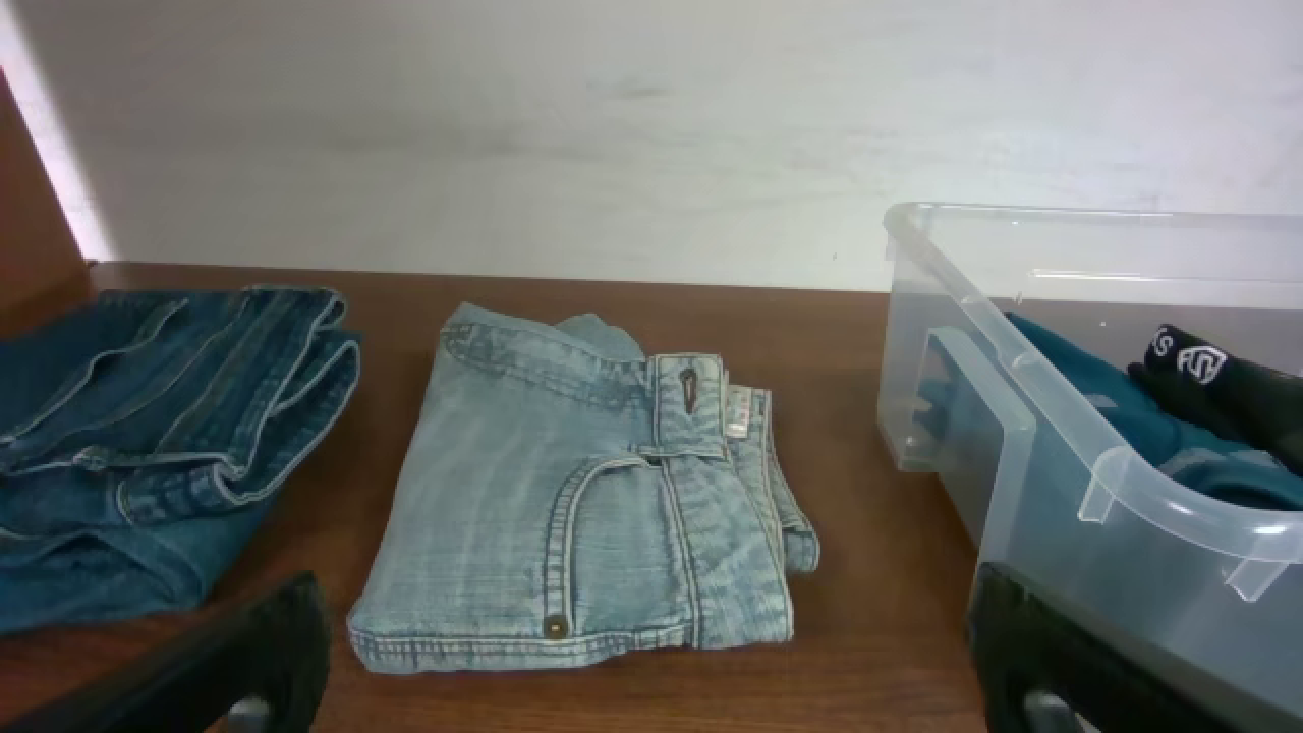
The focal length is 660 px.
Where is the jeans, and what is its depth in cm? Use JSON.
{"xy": [599, 532], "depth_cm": 28.4}
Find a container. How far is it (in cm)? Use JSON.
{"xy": [1173, 562], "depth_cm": 20.2}
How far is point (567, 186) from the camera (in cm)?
59.7
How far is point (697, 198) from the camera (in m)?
0.596
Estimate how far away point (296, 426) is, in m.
0.353
